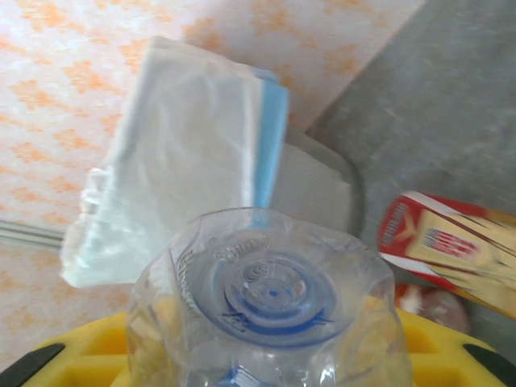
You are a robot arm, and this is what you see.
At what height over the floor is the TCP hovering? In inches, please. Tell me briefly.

The drop is 9.2 inches.

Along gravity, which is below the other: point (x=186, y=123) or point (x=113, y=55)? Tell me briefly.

Point (x=186, y=123) is lower.

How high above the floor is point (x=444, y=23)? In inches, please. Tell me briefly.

Its height is 0.0 inches.

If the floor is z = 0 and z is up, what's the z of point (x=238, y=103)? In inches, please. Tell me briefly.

It's 7.9 inches up.

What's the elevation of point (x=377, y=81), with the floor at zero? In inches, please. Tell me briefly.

It's 0.0 inches up.

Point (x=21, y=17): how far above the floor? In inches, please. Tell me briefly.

It's 16.7 inches up.

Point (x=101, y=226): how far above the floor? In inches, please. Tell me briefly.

Its height is 10.8 inches.

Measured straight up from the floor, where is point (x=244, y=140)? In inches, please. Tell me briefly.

It's 7.3 inches up.

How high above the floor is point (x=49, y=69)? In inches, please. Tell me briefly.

Its height is 15.3 inches.

